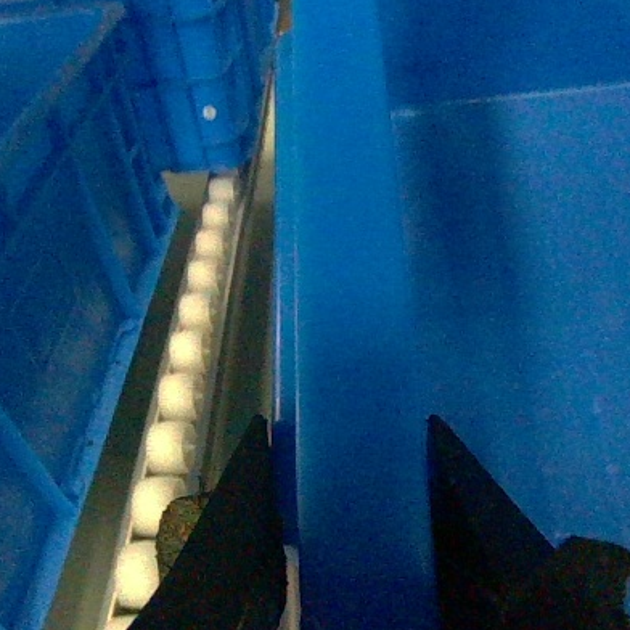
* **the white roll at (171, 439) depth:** 14.5in
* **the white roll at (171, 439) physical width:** 1.1in
